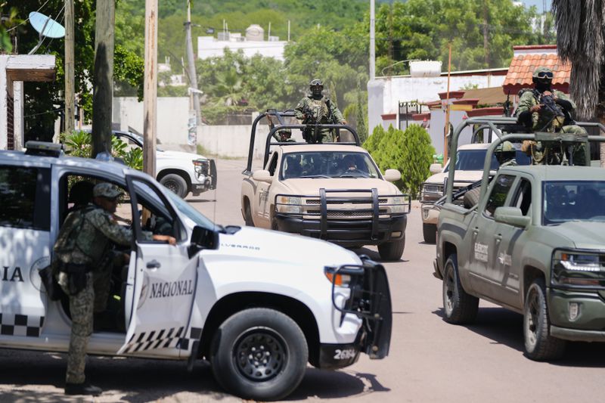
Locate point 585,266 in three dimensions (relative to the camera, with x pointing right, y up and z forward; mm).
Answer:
(2351, -540, 8164)

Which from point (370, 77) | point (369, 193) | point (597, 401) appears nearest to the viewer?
point (597, 401)

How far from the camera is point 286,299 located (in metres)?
7.16

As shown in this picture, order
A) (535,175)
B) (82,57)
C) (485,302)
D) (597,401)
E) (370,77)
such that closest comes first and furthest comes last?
(597,401) → (535,175) → (485,302) → (82,57) → (370,77)

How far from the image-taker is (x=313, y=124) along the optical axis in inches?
706

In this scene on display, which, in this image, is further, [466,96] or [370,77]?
[370,77]

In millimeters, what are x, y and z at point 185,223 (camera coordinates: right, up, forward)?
(-871, -164, 7332)

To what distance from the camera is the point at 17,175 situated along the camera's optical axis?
714 centimetres

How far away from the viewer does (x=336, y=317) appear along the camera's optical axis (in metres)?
7.12

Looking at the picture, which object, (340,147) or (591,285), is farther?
(340,147)

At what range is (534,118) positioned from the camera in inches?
476

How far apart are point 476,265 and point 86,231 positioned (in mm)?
4559

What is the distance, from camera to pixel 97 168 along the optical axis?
23.4 feet

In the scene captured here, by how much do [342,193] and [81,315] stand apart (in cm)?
812

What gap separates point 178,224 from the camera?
724cm

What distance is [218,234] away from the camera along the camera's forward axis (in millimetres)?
7195

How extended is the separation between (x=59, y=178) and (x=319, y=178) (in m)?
8.45

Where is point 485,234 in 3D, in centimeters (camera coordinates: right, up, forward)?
(184, -33, 988)

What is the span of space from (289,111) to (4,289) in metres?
13.6

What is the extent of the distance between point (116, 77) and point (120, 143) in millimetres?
15000

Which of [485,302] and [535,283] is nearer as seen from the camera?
[535,283]

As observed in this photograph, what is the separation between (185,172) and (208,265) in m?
19.3

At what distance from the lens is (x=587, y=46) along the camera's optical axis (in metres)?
18.6
